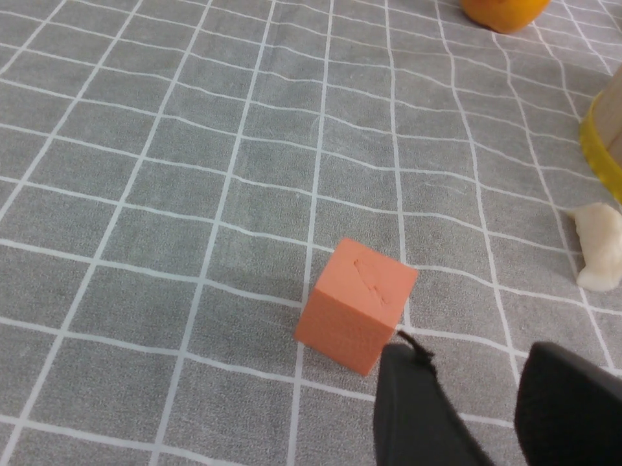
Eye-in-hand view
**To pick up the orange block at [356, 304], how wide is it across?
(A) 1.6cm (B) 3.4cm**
B

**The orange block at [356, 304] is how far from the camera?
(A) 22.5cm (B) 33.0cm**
A

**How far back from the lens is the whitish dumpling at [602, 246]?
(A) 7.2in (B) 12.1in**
B

